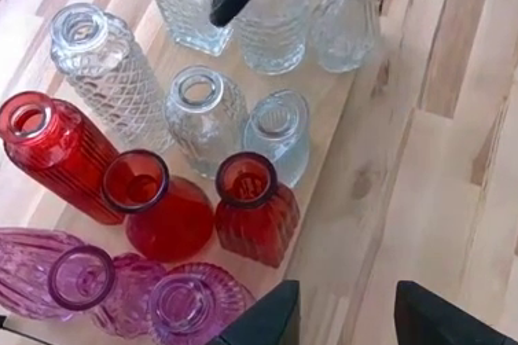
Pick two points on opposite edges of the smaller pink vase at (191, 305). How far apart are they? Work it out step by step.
Physical span: about 5.7 cm
Edges: (154, 340), (227, 272)
Span in pixels = sqrt((227 - 154)^2 + (340 - 272)^2) = 100 px
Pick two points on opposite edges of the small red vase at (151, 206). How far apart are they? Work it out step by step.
Physical span: about 5.4 cm
Edges: (126, 221), (192, 184)
Span in pixels = sqrt((192 - 126)^2 + (221 - 184)^2) = 76 px
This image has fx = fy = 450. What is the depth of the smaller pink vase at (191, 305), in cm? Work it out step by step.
Distance = focal length * physical span / span in pixels = 450 * 5.7 / 100 = 25.6 cm
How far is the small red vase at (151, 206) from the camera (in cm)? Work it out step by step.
Distance = focal length * physical span / span in pixels = 450 * 5.4 / 76 = 32.0 cm
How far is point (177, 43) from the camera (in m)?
0.43
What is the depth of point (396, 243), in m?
0.42
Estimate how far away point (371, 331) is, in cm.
39.5
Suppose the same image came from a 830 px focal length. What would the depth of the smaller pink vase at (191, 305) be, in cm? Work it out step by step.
Distance = focal length * physical span / span in pixels = 830 * 5.7 / 100 = 47.3 cm
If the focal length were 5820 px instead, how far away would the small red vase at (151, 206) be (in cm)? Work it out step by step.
Distance = focal length * physical span / span in pixels = 5820 * 5.4 / 76 = 413.5 cm
